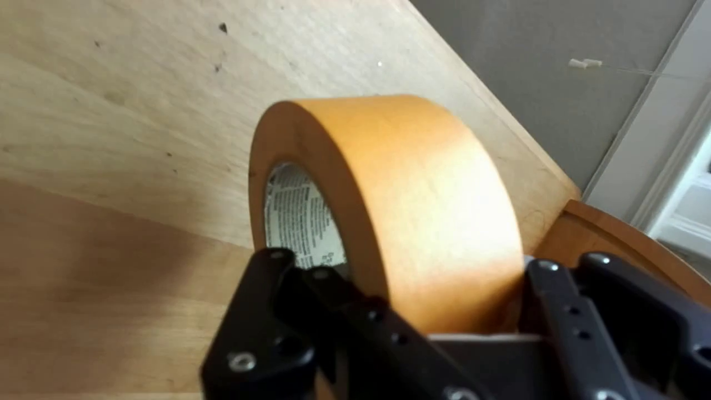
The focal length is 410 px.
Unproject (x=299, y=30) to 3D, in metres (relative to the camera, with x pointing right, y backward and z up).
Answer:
(-0.034, -0.230, 0.097)

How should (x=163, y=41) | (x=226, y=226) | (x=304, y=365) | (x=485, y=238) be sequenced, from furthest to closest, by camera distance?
1. (x=226, y=226)
2. (x=163, y=41)
3. (x=485, y=238)
4. (x=304, y=365)

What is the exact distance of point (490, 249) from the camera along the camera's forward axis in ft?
0.40

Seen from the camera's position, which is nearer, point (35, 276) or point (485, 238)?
point (485, 238)

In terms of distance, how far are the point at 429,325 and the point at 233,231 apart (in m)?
0.18

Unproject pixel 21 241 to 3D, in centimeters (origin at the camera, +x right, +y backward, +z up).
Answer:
(-16.0, -19.4, -1.9)

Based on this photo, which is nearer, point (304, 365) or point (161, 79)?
point (304, 365)

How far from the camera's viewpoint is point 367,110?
13.5cm

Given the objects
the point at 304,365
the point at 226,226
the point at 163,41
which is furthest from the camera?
the point at 226,226

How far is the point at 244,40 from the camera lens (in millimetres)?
216

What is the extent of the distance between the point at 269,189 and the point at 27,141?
0.360 ft

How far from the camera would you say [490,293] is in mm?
119

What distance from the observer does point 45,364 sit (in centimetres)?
22.2

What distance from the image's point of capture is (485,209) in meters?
0.12

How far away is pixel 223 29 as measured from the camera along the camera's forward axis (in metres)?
0.21

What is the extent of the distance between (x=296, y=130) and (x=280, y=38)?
113mm

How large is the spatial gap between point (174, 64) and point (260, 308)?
0.496 feet

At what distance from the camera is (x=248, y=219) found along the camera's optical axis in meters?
0.26

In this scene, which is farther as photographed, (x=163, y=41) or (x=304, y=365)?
(x=163, y=41)

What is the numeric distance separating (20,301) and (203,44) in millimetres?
158

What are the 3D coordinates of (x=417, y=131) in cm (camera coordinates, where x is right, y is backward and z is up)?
(1.9, -13.1, 2.2)

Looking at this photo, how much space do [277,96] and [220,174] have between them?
56 mm

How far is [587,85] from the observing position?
0.61 metres
